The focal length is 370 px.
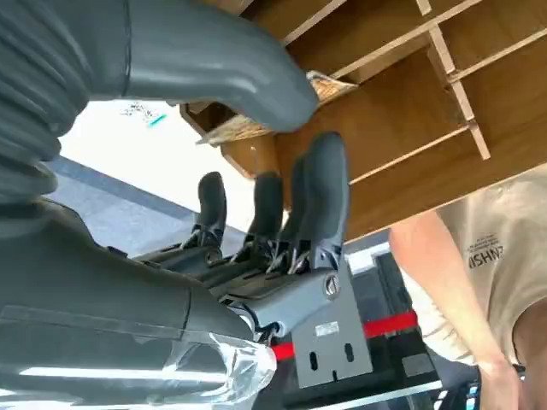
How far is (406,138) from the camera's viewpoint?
167 millimetres

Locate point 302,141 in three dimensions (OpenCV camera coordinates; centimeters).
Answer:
(1.6, -3.4, 19.9)

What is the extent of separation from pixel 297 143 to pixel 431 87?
0.073 meters

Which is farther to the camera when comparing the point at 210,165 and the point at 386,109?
the point at 210,165

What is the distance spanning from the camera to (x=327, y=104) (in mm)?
194

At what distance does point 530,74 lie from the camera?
168 mm

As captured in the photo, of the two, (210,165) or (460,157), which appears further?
(210,165)

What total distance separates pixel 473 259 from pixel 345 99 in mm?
589

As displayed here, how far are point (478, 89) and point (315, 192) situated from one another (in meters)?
0.113

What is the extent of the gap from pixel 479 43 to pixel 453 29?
13mm

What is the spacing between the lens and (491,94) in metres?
0.176

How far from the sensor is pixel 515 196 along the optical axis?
2.135ft

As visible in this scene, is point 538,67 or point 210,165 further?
point 210,165

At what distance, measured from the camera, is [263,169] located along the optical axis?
19.5cm

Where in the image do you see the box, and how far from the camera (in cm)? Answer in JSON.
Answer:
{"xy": [542, 77], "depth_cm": 16.5}

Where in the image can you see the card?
(244, 129)

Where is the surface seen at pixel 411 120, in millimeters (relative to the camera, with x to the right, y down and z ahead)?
(65, -39, 168)

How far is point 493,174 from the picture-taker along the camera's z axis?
0.168m

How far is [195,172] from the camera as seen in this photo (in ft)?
1.163
